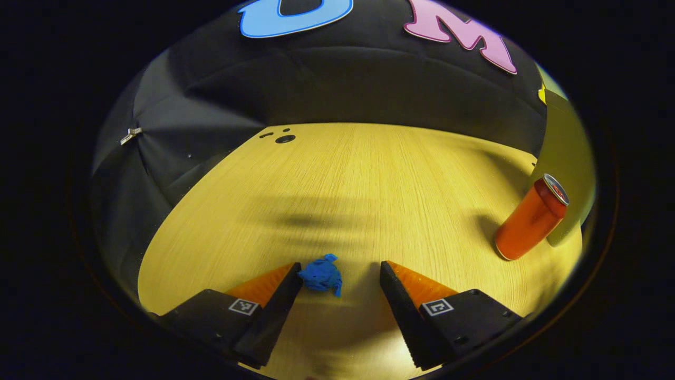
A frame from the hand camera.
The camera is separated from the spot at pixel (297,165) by 11.0 in.
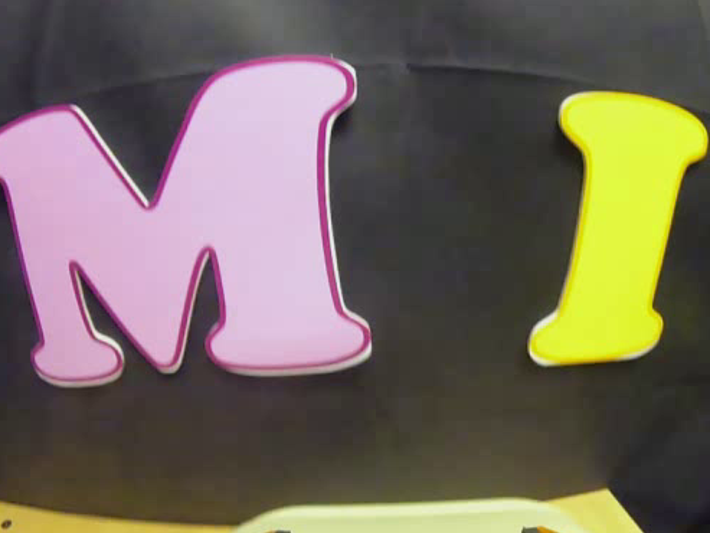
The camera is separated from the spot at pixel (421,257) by 15.3 in.
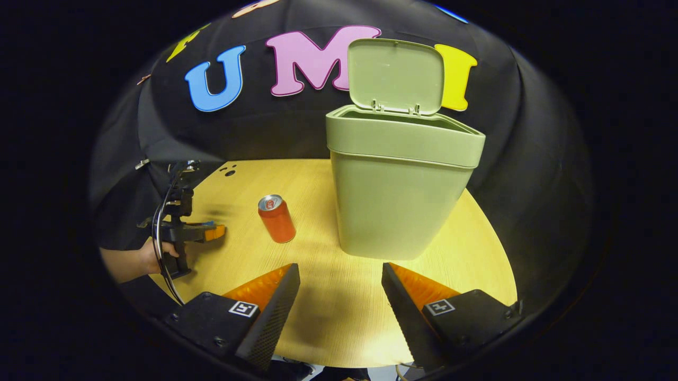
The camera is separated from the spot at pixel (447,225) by 14.6 in.
